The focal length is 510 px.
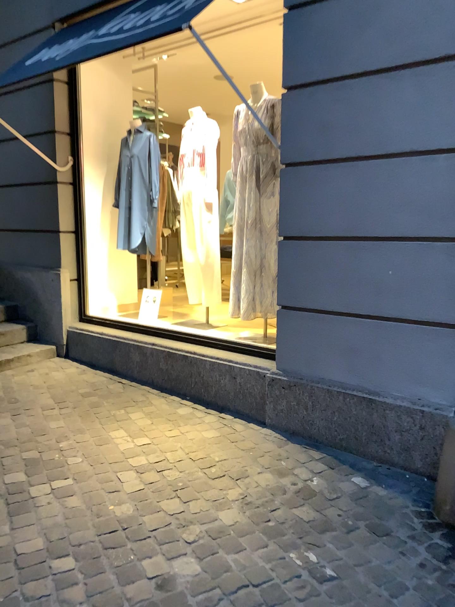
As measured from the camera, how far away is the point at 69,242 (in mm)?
4297

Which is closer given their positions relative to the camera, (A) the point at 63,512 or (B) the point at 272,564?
(B) the point at 272,564

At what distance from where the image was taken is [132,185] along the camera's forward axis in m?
4.32

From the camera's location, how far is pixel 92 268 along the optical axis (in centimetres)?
453

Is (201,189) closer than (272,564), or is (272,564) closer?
(272,564)

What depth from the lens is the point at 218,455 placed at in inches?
104

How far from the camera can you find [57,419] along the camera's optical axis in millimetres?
3027

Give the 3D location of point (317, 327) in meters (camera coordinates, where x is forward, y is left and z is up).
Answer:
(2.84, -0.51, -0.17)

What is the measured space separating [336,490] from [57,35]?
12.3ft

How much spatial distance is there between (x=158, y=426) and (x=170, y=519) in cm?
92

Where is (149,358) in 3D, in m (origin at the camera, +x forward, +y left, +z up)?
(3.73, 0.57, -0.45)

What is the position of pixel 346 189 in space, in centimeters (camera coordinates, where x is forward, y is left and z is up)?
(265, -63, 56)

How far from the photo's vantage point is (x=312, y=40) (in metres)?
2.65

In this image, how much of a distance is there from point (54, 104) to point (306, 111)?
2.44 metres

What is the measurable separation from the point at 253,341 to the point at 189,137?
1670 mm

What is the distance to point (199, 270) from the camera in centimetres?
404

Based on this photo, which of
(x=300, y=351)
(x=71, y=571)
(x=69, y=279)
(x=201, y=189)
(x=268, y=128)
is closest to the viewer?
(x=71, y=571)

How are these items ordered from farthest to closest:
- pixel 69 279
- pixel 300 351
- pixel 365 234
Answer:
pixel 69 279 > pixel 300 351 > pixel 365 234

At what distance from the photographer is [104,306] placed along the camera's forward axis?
15.5 feet

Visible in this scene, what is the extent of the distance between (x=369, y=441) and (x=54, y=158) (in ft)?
10.7

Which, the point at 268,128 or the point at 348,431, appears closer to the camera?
the point at 348,431

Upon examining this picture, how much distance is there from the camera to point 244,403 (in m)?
3.19

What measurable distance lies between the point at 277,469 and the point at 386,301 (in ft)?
3.31
